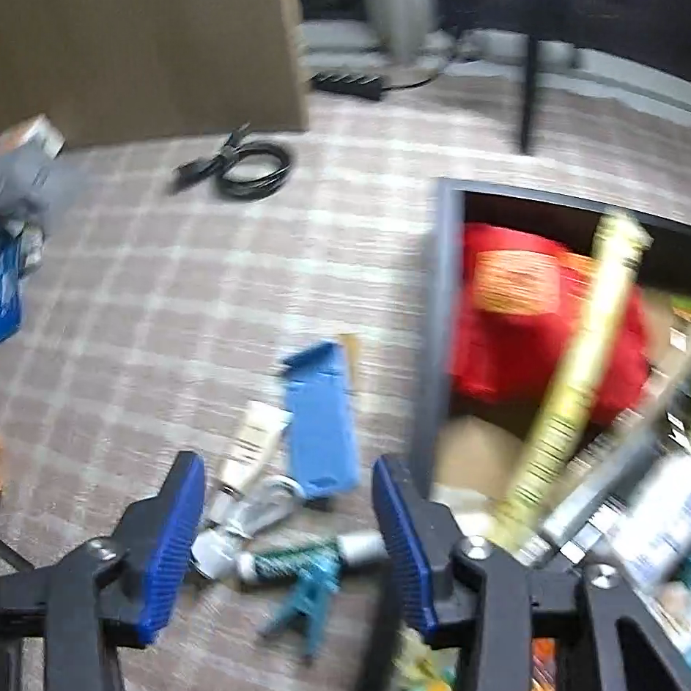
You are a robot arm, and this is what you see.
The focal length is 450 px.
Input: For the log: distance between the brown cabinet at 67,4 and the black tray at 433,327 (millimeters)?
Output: Around 364 millimeters.
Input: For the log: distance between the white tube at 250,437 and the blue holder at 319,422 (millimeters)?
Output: Around 40 millimeters.
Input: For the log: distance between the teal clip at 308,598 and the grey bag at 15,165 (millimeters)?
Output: Around 391 millimeters.
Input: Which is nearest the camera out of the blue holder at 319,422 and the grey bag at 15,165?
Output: The nearer one is the blue holder.
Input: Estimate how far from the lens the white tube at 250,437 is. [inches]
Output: The camera is 9.3 inches from the white tube at 250,437.
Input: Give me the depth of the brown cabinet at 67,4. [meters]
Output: About 0.252 meters from the camera.
